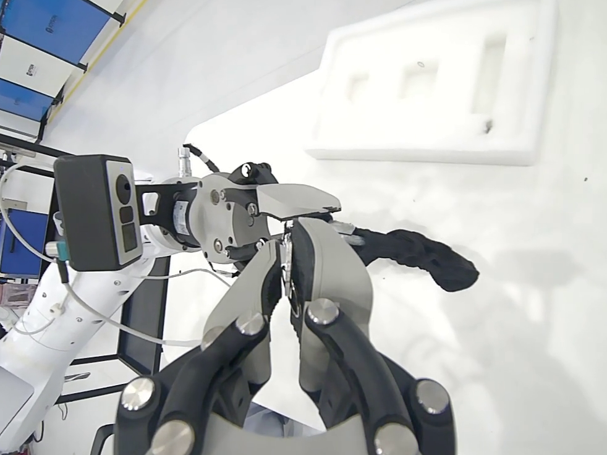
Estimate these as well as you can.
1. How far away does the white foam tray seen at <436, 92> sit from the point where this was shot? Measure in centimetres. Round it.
36
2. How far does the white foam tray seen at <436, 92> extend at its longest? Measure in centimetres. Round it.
32
